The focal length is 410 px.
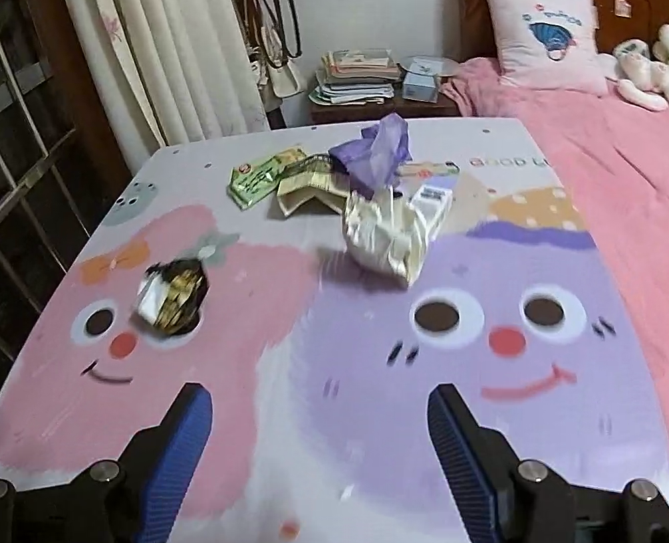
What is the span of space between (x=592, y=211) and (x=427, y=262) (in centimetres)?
45.3

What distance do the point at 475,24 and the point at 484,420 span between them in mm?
1398

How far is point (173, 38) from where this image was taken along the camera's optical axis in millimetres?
721

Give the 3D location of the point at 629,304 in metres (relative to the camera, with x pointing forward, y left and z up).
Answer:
(0.496, -0.443, -0.048)

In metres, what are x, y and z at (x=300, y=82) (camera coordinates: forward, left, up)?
(1.203, 0.106, 0.604)

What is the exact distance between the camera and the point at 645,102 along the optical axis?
0.975 meters

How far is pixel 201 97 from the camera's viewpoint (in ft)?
2.806

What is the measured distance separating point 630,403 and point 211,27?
1.038 m

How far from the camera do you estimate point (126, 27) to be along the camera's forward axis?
628 millimetres

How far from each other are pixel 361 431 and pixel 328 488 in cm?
5.2

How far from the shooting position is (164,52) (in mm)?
706

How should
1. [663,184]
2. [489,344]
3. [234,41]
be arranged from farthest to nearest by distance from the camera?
[234,41], [663,184], [489,344]

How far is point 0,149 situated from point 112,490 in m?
0.852

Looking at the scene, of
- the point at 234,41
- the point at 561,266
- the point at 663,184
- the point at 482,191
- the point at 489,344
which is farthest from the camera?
the point at 234,41

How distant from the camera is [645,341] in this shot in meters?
0.450

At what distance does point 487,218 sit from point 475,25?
1.145m

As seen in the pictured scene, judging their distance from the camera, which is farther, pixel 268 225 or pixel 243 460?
pixel 268 225

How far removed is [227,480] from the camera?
0.929 feet

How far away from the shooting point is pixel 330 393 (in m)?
0.330

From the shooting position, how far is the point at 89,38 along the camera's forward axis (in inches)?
23.85

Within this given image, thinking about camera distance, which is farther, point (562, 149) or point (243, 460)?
point (562, 149)

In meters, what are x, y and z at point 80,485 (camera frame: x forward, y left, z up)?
(0.064, 0.053, -0.045)

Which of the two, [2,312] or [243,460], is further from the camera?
[2,312]
